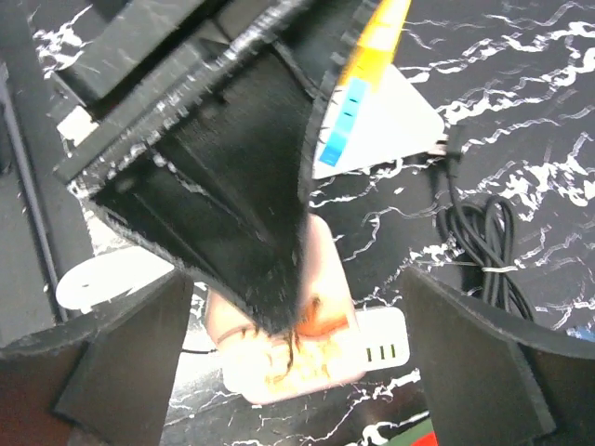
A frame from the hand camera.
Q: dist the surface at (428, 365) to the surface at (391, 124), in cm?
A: 26.1
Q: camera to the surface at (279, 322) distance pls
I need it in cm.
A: 12.8
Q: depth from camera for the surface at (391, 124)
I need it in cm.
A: 33.5
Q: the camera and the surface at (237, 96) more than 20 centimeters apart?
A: no
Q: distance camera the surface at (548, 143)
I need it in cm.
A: 41.4
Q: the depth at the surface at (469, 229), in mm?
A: 348
